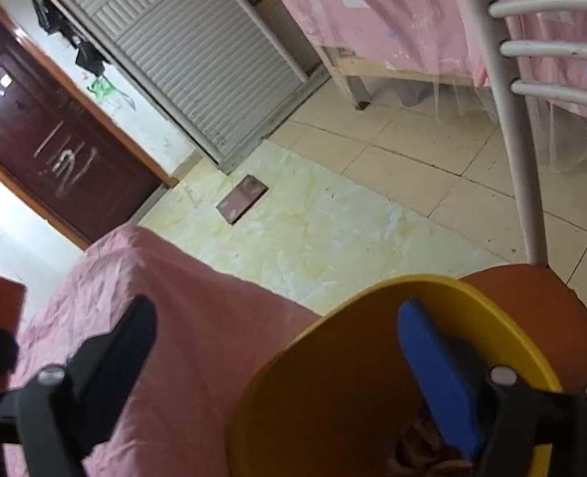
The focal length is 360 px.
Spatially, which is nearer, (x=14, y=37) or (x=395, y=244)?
(x=395, y=244)

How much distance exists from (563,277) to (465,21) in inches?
28.50

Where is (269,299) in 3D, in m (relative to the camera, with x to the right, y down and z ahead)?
(-0.026, 0.067, 0.392)

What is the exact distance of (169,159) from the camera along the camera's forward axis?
252.7cm

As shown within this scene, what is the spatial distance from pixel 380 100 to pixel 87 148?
6.611 feet

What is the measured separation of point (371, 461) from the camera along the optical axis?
13.68 inches

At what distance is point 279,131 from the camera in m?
2.083

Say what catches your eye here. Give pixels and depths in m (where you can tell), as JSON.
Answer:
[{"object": "pink-covered table", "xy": [130, 418]}, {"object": "yellow bin", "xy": [301, 429], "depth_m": 0.297}, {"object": "orange chair seat", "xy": [553, 305]}]

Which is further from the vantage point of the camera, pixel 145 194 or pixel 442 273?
pixel 145 194

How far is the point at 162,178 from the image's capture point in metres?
2.524

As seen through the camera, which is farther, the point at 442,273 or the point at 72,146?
the point at 72,146

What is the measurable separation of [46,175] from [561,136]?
291.3 centimetres

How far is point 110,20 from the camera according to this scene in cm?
144.7

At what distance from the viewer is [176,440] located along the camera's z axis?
184 mm

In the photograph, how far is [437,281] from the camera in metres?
0.235

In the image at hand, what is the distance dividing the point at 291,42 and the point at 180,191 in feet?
4.103

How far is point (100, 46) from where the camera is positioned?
1.479 metres

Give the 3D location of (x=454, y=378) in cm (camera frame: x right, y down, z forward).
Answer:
(3.8, 3.4, 7.5)
